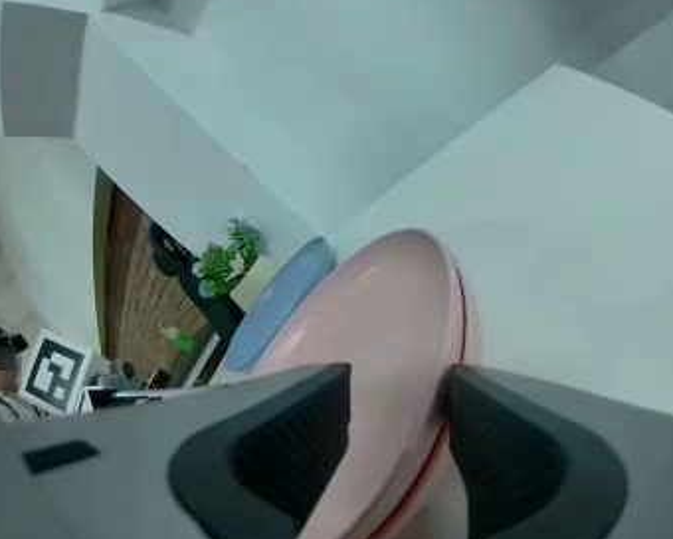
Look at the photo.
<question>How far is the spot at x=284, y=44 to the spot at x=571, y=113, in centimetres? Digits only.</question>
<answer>59.2</answer>
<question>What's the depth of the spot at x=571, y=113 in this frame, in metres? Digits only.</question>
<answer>0.203</answer>
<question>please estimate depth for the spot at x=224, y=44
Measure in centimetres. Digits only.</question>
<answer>58.6</answer>
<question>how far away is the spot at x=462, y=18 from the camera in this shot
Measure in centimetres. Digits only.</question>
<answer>39.8</answer>
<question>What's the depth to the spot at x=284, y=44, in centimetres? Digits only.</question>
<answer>54.6</answer>
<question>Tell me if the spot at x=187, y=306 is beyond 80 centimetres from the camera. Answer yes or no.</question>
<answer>yes</answer>
